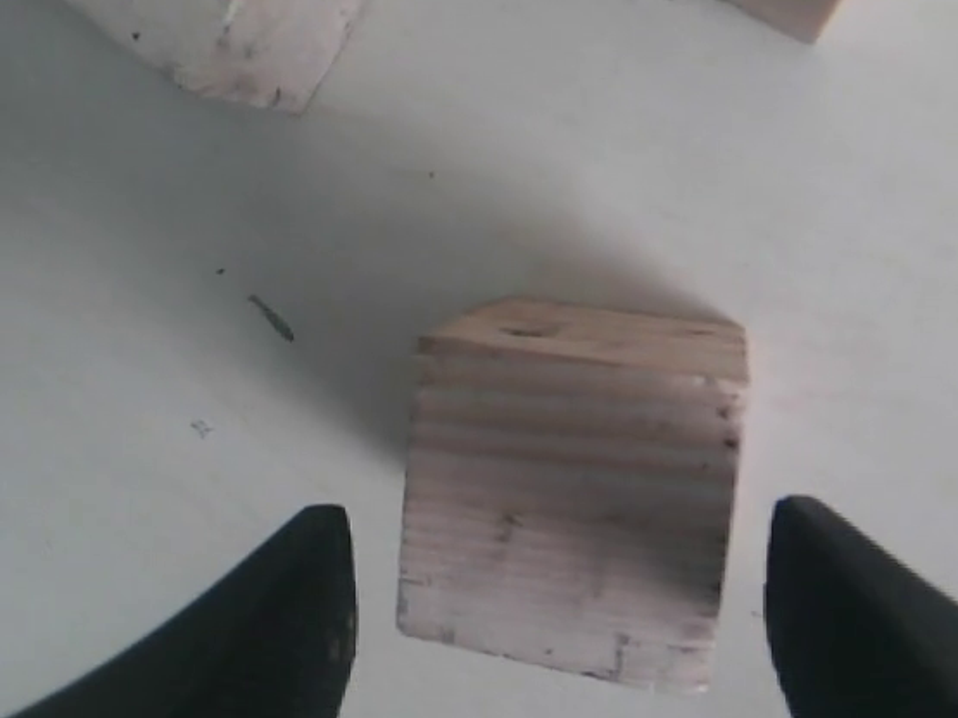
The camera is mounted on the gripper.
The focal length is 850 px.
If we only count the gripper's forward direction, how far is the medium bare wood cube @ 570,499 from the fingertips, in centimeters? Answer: 1.0
